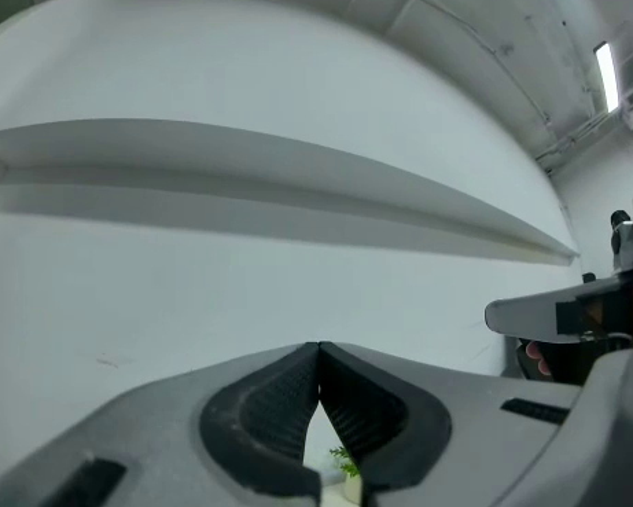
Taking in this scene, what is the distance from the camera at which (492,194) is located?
0.67m

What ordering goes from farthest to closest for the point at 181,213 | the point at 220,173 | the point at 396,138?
1. the point at 396,138
2. the point at 220,173
3. the point at 181,213

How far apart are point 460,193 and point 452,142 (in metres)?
0.28

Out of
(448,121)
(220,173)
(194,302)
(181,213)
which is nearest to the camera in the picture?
(194,302)

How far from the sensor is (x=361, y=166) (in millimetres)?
459

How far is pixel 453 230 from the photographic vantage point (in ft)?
2.44

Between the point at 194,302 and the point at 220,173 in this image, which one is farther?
the point at 220,173

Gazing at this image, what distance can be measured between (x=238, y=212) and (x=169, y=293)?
22.8 centimetres

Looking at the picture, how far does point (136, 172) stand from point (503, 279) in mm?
1441

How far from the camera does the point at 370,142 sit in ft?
1.48

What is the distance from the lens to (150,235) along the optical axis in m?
0.37

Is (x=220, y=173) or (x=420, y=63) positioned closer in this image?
(x=220, y=173)

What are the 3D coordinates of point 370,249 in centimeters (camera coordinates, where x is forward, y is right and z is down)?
(55.6, 14.6, -1.1)

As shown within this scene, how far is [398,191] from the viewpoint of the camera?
1.840 feet

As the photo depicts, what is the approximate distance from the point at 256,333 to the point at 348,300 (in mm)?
221

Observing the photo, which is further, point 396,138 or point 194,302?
point 396,138

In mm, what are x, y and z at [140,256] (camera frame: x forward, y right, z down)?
(349, -358, 10)

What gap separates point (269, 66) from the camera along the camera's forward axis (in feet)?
1.40

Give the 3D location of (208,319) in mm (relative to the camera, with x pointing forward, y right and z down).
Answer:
(368, -209, 130)

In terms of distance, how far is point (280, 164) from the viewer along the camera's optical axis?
0.44 meters

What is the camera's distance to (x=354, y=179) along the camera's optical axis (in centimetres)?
50.5

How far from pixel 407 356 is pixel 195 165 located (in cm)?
70.7

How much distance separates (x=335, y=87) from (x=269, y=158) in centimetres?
31.7
